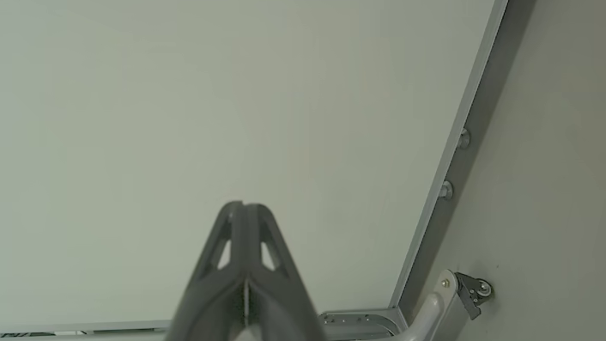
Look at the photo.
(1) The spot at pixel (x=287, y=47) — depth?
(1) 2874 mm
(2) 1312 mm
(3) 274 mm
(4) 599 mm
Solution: 4
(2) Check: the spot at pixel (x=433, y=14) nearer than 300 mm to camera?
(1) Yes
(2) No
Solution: 2
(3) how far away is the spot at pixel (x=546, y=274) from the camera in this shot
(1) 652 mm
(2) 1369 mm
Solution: 1
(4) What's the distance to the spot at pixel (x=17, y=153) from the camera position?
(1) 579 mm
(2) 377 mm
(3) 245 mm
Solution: 1
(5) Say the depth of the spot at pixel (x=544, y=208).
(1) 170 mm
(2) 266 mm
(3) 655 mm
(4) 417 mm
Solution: 3
